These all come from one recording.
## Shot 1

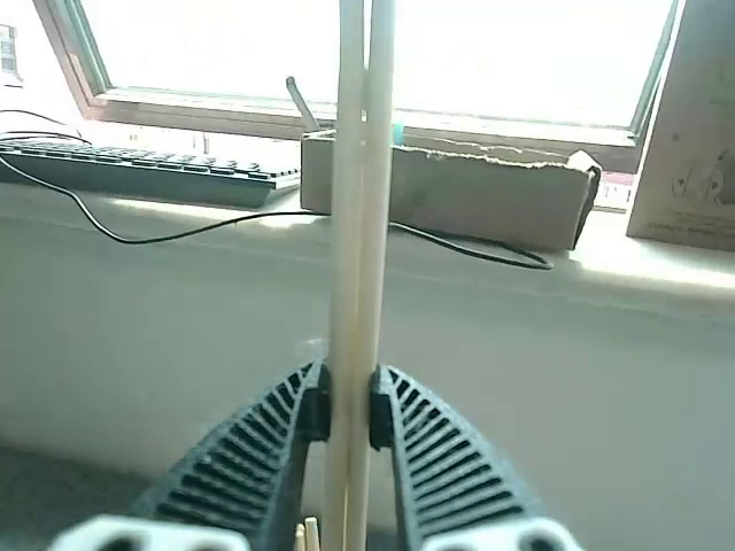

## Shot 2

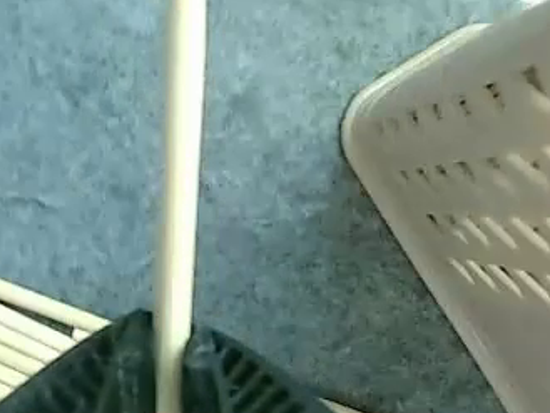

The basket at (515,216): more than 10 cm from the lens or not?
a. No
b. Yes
b.

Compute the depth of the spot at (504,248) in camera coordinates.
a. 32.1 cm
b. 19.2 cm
b.

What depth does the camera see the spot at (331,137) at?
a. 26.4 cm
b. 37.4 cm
a.

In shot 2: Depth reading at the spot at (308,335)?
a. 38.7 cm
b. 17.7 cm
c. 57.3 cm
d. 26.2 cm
d.

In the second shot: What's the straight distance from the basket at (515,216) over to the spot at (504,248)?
1.9 cm.

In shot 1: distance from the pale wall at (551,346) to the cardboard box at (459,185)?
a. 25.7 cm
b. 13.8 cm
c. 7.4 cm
b.

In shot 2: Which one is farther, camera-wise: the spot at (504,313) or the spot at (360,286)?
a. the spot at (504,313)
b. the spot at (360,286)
b.

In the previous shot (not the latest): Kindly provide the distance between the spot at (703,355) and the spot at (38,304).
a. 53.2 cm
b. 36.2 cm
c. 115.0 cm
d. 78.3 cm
a.

